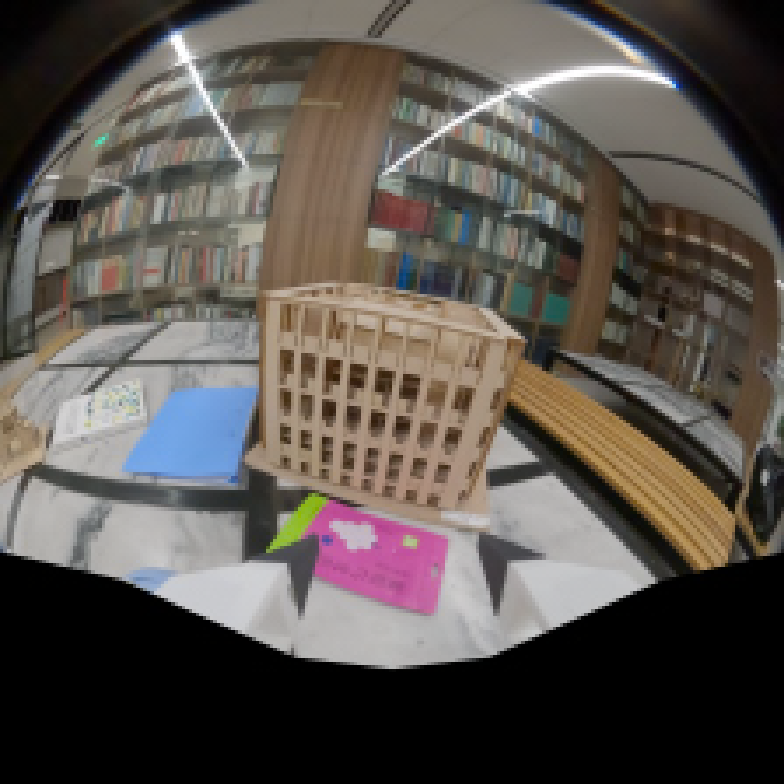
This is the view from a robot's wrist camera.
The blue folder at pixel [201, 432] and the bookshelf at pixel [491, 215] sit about 102.8 in from each other.
